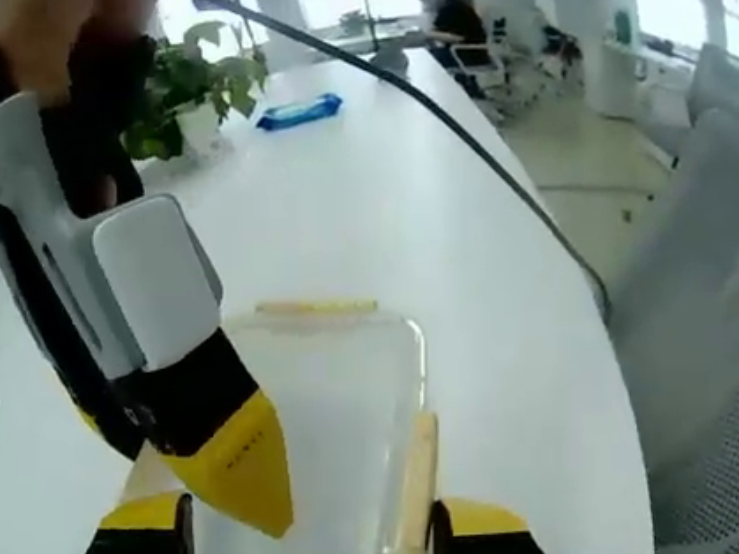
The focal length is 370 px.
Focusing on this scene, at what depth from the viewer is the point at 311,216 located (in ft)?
1.31

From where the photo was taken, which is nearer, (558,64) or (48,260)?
(48,260)

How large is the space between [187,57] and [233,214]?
378mm

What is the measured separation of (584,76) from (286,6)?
352.6cm

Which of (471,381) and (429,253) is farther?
(429,253)

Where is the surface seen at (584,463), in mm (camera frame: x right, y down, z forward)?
(123, 94, 162)

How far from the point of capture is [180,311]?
64 mm

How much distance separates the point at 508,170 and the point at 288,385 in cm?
35.5

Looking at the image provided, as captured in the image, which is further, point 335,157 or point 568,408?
point 335,157

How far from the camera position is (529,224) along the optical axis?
330mm

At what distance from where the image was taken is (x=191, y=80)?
56.2cm

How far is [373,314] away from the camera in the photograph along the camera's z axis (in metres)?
0.27

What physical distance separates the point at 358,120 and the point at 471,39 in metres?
2.54

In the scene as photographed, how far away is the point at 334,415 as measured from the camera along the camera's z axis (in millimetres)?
210

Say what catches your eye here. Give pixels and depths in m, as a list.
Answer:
- white table (475, 237): 0.325 m
- container (316, 503): 0.167 m

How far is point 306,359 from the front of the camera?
24.6 centimetres

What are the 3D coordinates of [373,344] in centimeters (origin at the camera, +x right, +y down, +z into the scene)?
(0.3, 4.5, 24.8)

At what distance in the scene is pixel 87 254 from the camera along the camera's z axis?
2.06 inches
